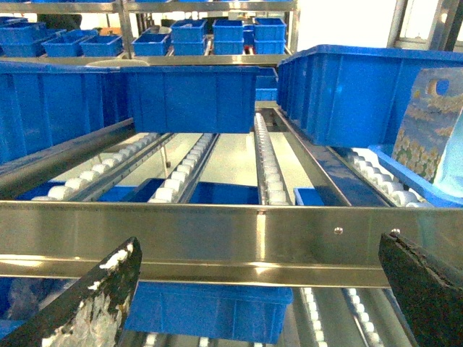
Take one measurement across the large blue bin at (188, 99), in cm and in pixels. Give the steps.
Real span ≈ 32.9 cm
Endpoints: (129, 99), (254, 99)
Span in pixels = 254 − 129 = 125 px
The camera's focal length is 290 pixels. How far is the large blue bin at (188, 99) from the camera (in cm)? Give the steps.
Depth = focal length × real span ÷ span in pixels = 290 × 32.9 ÷ 125 = 76.3 cm
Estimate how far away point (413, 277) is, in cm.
8.5
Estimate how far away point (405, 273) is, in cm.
9.0
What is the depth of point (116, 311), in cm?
8.2
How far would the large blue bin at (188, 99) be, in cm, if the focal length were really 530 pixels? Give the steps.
Depth = focal length × real span ÷ span in pixels = 530 × 32.9 ÷ 125 = 139.5 cm
